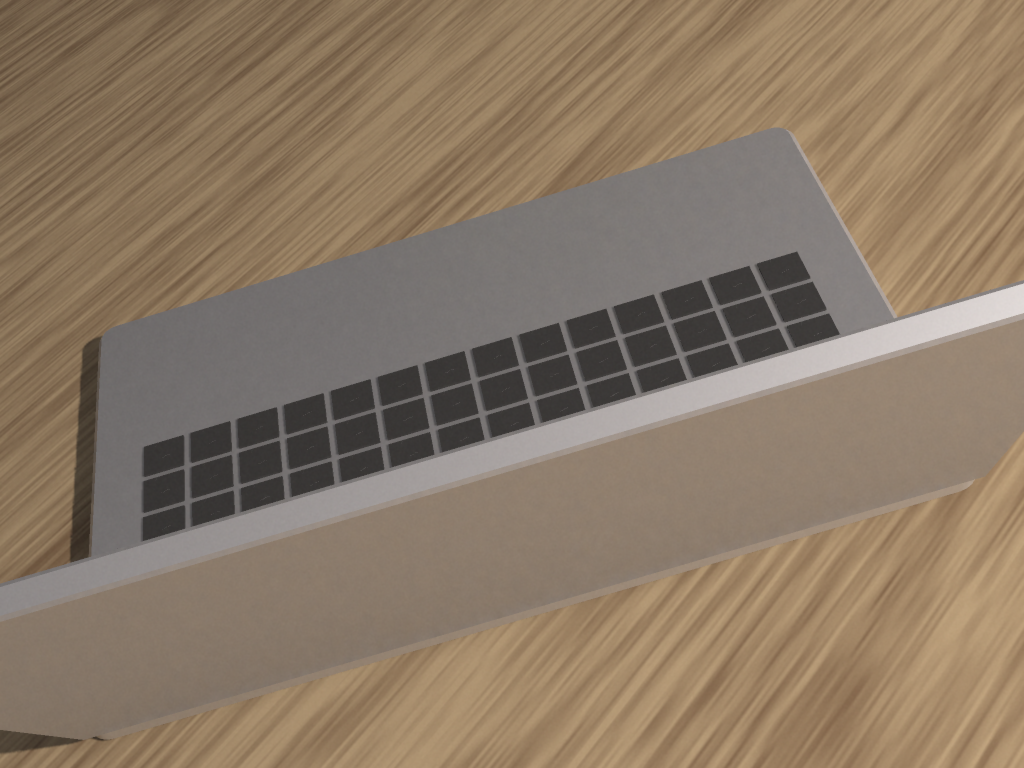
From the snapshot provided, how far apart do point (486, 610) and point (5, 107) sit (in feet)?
1.660

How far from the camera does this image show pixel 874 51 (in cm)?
68.3

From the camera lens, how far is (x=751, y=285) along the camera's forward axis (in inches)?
22.54

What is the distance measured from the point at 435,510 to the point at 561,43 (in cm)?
46.4

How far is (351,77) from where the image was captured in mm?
774

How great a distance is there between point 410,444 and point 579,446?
9.70 inches

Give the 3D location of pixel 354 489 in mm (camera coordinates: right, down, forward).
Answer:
(-33, 22, 317)

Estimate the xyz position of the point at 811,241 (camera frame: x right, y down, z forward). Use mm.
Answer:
(115, -55, 584)

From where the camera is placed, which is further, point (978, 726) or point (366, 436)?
point (366, 436)

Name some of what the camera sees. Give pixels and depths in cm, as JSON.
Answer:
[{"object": "laptop", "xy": [480, 372], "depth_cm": 57.4}]

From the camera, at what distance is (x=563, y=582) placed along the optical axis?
46.4 cm

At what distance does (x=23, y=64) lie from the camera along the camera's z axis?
86.9cm

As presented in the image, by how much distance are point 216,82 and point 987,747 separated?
1.773 ft

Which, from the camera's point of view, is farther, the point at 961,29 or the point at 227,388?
the point at 961,29

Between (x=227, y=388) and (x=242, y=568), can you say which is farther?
(x=227, y=388)

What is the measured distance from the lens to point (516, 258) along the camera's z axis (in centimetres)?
61.9

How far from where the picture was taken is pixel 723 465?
0.367m

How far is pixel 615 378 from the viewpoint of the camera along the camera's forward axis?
554 mm
